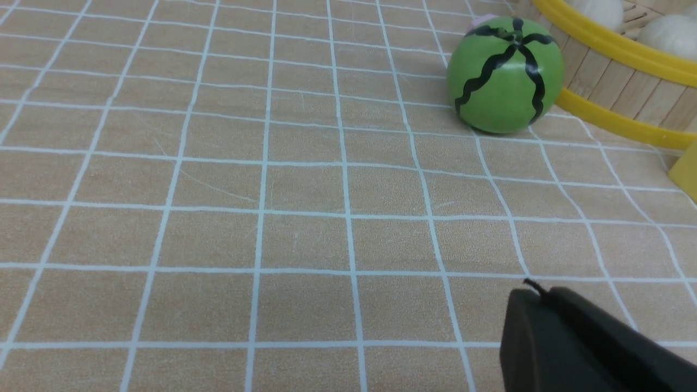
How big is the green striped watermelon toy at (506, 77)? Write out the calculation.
Real span ≈ 7.2 cm
Edges: (473, 28), (535, 120)
Span in the image = √((535 - 473)² + (120 - 28)²) = 111 px
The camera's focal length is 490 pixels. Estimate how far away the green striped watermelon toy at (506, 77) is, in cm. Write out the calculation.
Depth = focal length × real span / span in the image = 490 × 7.2 / 111 = 31.8 cm
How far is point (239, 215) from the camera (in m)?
0.261
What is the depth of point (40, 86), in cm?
30.9
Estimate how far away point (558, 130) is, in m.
0.367
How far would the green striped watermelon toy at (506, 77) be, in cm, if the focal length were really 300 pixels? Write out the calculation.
Depth = focal length × real span / span in the image = 300 × 7.2 / 111 = 19.5 cm
